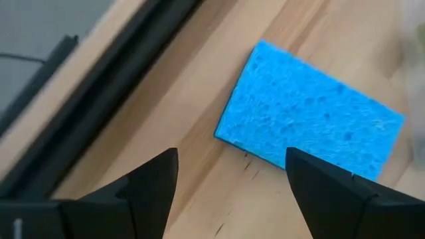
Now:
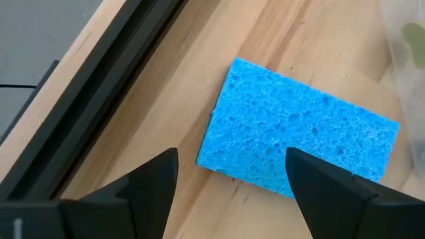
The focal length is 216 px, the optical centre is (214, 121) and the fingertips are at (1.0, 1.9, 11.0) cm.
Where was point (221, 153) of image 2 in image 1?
[240, 127]
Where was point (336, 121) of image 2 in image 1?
[347, 109]
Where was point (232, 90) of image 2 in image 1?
[255, 70]
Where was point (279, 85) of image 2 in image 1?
[299, 70]
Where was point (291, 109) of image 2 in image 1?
[308, 93]
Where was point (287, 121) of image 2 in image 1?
[302, 104]
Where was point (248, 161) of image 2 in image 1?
[263, 137]
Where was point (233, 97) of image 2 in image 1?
[255, 77]
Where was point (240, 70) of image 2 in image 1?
[264, 52]
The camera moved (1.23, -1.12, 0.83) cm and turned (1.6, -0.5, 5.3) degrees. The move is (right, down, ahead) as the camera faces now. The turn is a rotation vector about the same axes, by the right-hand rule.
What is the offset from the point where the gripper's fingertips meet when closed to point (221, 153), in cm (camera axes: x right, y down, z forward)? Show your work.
Same point in image 1: (240, 127)
Lens distortion: small
With the camera's turn undone = (240, 127) rotated by (-1.6, 0.5, -5.3) degrees = (243, 131)
Shift in x = 243 - 221 = 22 px
Pixels from centre = 243 - 214 = 29 px
Depth = (focal length * move right - pixels from centre * move ahead) / shift = (216 * 1.23 - 29 * 0.83) / 22 = (265.68 - 24.07) / 22 = 241.61 / 22 = 11.0 cm
Right of the camera = (x - centre x) * depth / focal length = (221 - 214) * 11.0 / 216 = 0.4 cm
Down from the camera = (y - centre y) * depth / focal length = (153 - 121) * 11.0 / 216 = 1.6 cm
From the fingertips = (right, down, depth) - fingertips = (0.4, 1.6, 11.0) - (1.0, 1.9, 11.0) = (-0.6, -0.3, 0.0) cm
Between the fingers? yes
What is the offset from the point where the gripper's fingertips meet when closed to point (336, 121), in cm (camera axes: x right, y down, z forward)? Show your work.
Same point in image 1: (347, 109)
Lens distortion: small
With the camera's turn undone = (347, 109) rotated by (-1.6, 0.5, -5.3) degrees = (348, 103)
Shift in y = 103 - 121 = -18 px
Pixels from centre = 103 - 121 = -18 px
Depth = (focal length * move down - pixels from centre * move ahead) / shift = (216 * (-1.12) - (-18) * 0.83) / (-18) = (-241.92 - (-14.94)) / (-18) = -226.98 / (-18) = 12.6 cm
Right of the camera = (x - centre x) * depth / focal length = (336 - 214) * 12.6 / 216 = 7.1 cm
Down from the camera = (y - centre y) * depth / focal length = (121 - 121) * 12.6 / 216 = 0.0 cm
From the fingertips = (right, down, depth) - fingertips = (7.1, 0.0, 12.6) - (1.0, 1.9, 11.0) = (6.1, -1.9, 1.6) cm
Between the fingers? no
